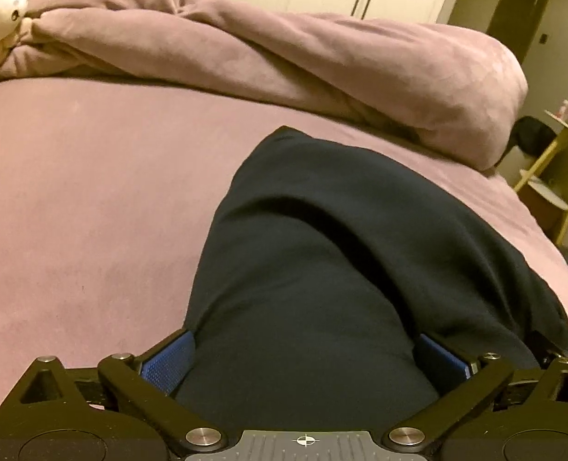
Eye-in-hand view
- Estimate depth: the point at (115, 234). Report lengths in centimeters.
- around 22.9 centimeters
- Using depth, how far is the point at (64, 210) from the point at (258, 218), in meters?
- around 0.174 meters
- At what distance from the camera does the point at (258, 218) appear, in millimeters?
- around 180 millimeters
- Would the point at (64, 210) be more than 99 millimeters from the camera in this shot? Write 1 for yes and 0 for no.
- 1
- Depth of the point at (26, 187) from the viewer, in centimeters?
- around 25.0 centimeters
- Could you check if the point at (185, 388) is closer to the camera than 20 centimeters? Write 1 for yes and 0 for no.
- 1
